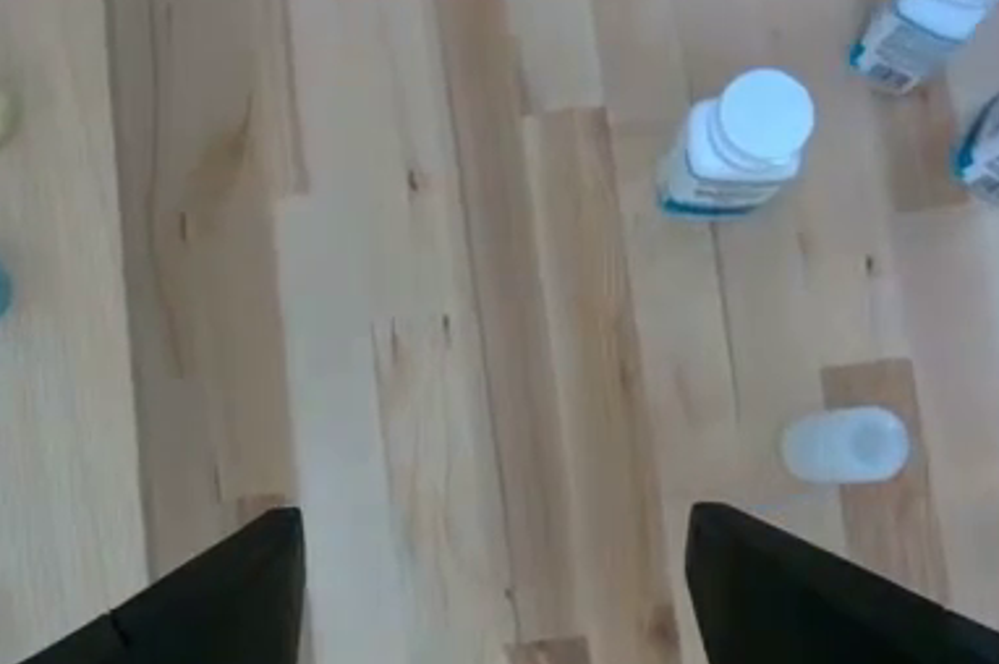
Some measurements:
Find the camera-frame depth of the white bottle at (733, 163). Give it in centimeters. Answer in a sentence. The range from the camera to the white bottle at (733, 163) is 35.8 cm.
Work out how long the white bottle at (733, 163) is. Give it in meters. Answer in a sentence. In real life, the white bottle at (733, 163) is about 0.083 m long.
